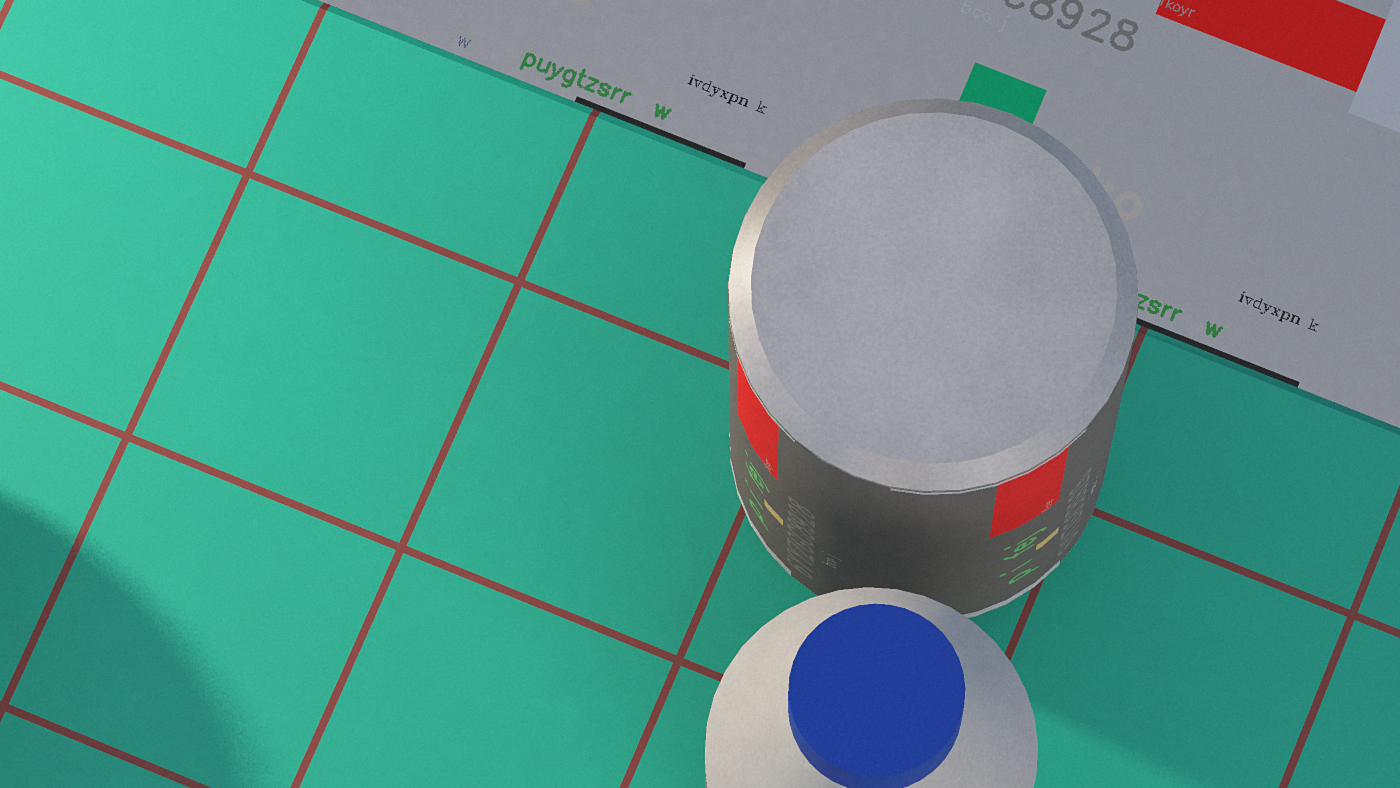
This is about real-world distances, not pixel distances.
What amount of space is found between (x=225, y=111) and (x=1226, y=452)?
0.211 m

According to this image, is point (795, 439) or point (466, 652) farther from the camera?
point (466, 652)

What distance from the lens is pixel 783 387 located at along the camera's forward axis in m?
1.101

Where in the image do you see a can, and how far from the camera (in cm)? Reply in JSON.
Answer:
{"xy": [927, 353], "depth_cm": 110.3}

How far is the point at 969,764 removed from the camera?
106.4 centimetres

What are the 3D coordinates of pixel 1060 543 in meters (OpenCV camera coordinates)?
(0.069, 0.029, 1.181)

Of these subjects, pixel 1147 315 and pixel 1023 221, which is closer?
pixel 1023 221

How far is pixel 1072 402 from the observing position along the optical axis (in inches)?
43.31

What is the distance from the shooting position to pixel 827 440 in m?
1.100

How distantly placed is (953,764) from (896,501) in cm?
6.7

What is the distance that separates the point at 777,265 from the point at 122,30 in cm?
19.0

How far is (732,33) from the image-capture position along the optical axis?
6.985 ft

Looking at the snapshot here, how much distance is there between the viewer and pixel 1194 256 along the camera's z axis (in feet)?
6.909

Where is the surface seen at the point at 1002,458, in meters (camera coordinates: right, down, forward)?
(0.054, 0.012, 1.098)

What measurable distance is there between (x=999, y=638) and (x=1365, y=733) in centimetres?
7.3

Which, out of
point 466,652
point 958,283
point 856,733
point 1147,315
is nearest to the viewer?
point 856,733

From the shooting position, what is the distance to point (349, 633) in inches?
47.35

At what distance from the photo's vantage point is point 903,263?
3.633 feet
